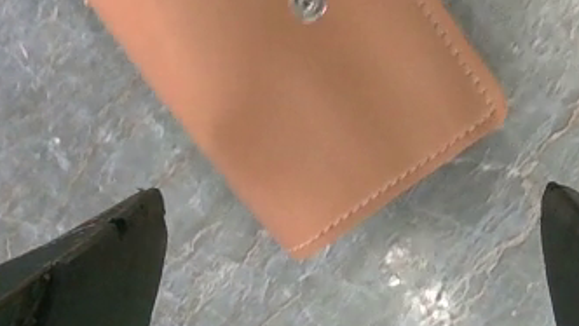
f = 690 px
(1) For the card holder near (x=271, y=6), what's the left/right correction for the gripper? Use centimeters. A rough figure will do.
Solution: 2cm to the left
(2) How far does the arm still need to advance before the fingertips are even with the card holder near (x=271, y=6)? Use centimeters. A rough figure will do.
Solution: 5cm
